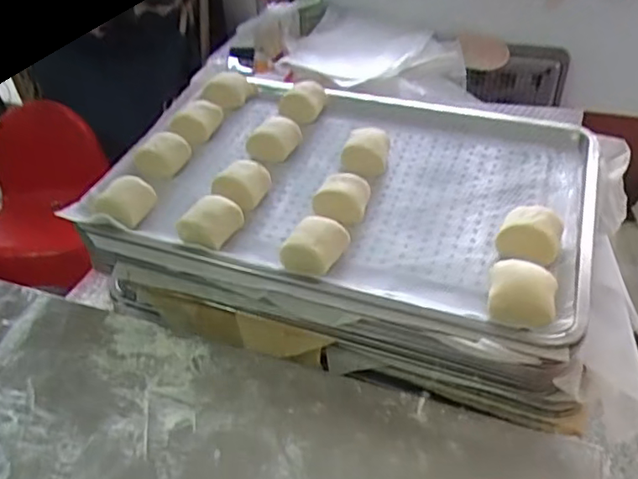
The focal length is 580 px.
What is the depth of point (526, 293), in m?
0.55
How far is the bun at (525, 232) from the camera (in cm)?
63.0
